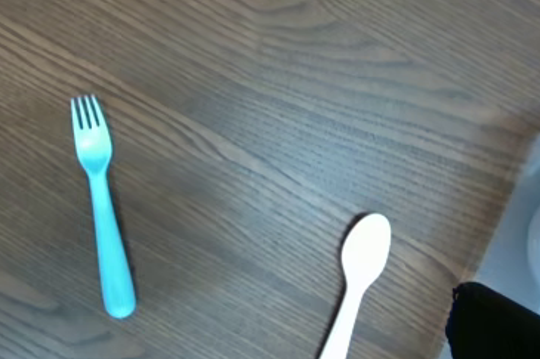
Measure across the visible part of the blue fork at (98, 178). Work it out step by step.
Physical span ≈ 15.9 cm
Endpoints: (86, 97), (120, 319)
Span in pixels = √((120 − 86)² + (319 − 97)²) = 225 px
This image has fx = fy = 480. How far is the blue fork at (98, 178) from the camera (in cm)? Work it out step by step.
Depth = focal length × physical span / span in pixels = 480 × 15.9 / 225 = 33.9 cm
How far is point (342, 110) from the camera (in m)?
0.362
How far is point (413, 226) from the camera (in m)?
0.358
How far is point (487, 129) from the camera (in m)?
0.366
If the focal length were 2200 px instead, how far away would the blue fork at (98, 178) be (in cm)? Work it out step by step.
Depth = focal length × physical span / span in pixels = 2200 × 15.9 / 225 = 155.5 cm
